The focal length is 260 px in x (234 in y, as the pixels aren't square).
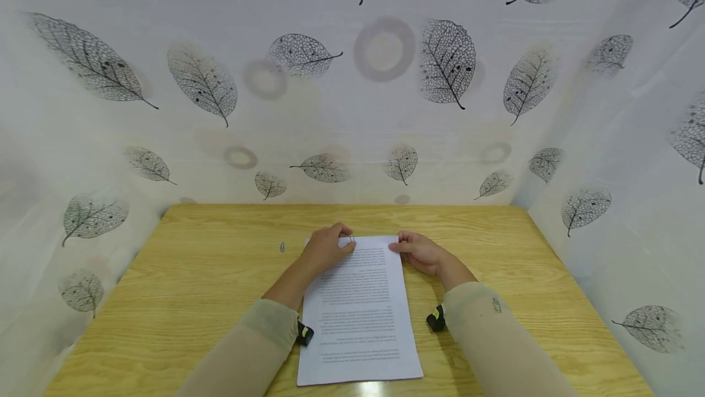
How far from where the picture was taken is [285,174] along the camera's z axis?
629 millimetres

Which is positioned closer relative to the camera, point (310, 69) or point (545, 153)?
point (310, 69)

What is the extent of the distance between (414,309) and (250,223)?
1.480 ft

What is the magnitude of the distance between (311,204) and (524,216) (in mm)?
585

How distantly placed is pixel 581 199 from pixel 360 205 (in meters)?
0.492

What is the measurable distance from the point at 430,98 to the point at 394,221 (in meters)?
0.342

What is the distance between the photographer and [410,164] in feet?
2.043

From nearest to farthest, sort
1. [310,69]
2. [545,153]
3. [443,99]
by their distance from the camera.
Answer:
[310,69], [443,99], [545,153]

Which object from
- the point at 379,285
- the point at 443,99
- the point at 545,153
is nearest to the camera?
the point at 443,99

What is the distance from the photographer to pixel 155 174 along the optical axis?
61.5cm

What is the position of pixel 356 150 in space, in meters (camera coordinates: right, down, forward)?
(0.007, -0.119, 0.578)

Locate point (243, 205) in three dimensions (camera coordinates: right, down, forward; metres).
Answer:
(-0.302, 0.023, 0.717)

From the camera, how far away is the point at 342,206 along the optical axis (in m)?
0.727

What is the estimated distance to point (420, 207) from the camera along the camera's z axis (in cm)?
73.3

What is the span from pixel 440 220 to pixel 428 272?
0.631ft

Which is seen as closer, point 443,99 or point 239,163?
point 443,99

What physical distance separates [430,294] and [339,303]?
19.2 cm

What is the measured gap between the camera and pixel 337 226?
22.18 inches

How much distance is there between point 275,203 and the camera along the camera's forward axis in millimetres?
727

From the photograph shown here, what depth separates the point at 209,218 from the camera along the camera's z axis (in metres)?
0.676

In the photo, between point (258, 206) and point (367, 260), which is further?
point (258, 206)

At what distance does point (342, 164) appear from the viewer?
2.016 ft

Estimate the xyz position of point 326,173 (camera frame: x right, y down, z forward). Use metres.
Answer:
(-0.065, -0.067, 0.639)
